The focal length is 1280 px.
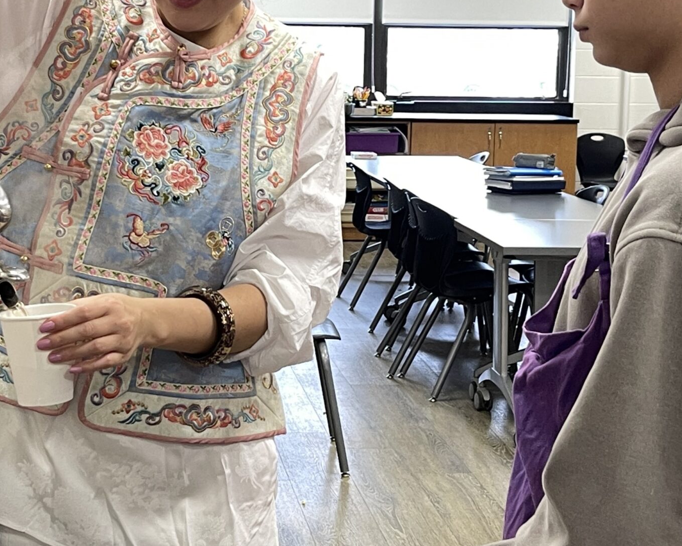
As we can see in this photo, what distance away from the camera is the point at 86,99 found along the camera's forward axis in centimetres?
145

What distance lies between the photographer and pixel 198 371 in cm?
148

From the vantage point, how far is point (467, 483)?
434 cm

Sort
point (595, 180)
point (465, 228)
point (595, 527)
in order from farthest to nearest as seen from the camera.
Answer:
point (595, 180) → point (465, 228) → point (595, 527)

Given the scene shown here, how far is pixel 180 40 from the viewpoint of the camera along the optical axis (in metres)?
1.47

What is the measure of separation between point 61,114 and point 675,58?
72 cm

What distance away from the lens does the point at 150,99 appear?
146 cm

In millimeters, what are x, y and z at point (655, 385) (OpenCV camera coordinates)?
(227, 81, 923)

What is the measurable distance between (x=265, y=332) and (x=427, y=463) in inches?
126

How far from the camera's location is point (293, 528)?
12.8 feet

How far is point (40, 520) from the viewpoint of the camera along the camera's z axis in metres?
1.44

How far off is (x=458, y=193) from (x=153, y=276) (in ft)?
16.0

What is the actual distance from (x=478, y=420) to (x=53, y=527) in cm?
386

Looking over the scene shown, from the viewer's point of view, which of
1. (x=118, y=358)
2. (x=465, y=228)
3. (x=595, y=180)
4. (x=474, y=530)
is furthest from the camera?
(x=595, y=180)

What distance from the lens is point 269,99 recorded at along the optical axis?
151 cm

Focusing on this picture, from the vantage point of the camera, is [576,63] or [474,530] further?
[576,63]

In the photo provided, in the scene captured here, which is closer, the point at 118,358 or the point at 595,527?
the point at 595,527

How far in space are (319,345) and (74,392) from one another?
2966 millimetres

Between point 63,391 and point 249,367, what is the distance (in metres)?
0.25

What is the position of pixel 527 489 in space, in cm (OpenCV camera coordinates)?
(16, 19, 113)

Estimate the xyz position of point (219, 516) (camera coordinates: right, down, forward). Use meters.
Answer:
(-0.14, 0.28, 1.48)

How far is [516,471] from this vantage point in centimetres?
116
